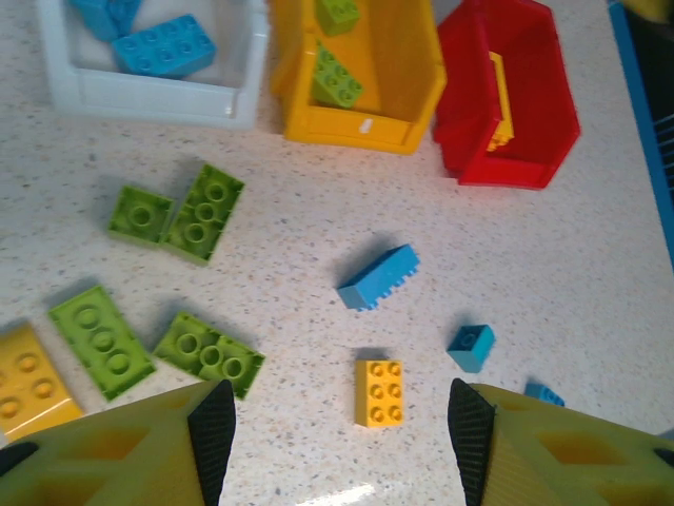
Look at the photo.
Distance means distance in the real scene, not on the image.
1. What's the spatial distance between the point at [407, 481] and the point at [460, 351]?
11.2 cm
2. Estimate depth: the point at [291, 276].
31.4 cm
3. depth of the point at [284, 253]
31.6 cm
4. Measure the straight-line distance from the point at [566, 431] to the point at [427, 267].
31.1 cm
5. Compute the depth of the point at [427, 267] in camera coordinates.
37.6 cm
